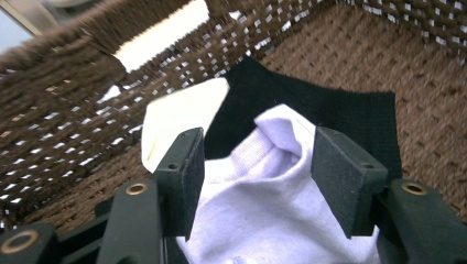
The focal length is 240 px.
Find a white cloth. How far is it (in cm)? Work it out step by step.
Position in the image: (184, 111)
Opposite edges: (141, 145), (226, 81)
Apparent size = sqrt((226 - 141)^2 + (145 - 81)^2) = 106 px
True size ≈ 9.0 cm
Depth = focal length * true size / apparent size = 240 * 9.0 / 106 = 20.4 cm
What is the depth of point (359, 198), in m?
0.07
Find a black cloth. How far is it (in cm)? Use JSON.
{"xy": [357, 113], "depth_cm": 18.4}
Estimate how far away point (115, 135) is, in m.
0.21
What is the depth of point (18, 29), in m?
1.03
